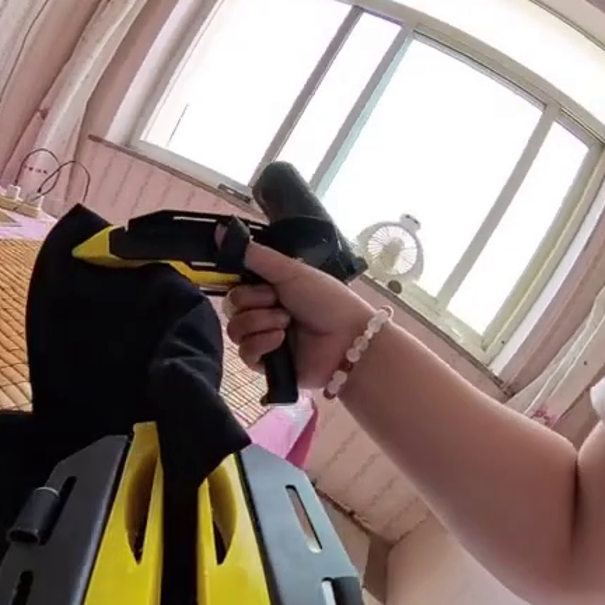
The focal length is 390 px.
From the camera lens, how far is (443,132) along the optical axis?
197.5 centimetres

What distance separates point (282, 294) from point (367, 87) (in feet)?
6.878

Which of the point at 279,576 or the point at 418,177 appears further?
the point at 418,177

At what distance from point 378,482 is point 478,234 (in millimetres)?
1326

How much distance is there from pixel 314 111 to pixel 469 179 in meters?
0.846

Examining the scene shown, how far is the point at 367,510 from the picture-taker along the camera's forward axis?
1.902 meters

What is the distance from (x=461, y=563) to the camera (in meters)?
1.328

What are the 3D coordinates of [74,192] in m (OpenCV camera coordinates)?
(-1.294, -0.741, 2.116)

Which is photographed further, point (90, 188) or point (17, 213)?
point (90, 188)

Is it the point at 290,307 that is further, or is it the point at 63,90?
the point at 63,90

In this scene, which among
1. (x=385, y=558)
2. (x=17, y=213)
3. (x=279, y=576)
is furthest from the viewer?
(x=385, y=558)

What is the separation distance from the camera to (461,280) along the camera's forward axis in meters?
1.977

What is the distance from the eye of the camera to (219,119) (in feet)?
7.263

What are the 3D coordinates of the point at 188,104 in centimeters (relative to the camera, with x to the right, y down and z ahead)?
(-59.4, -122.6, 223.7)

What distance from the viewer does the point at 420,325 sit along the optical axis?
5.896 ft

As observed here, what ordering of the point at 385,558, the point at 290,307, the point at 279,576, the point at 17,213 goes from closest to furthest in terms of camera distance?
the point at 279,576 → the point at 290,307 → the point at 17,213 → the point at 385,558

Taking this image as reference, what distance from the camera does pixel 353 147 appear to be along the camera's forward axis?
2057 millimetres

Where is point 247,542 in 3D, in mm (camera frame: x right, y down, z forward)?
(-10, 50, 72)

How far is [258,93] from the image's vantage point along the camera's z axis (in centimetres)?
215.6

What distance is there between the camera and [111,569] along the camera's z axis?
57 millimetres

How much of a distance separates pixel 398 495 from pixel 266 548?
2085 mm

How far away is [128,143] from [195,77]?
0.575m

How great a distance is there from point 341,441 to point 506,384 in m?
0.845
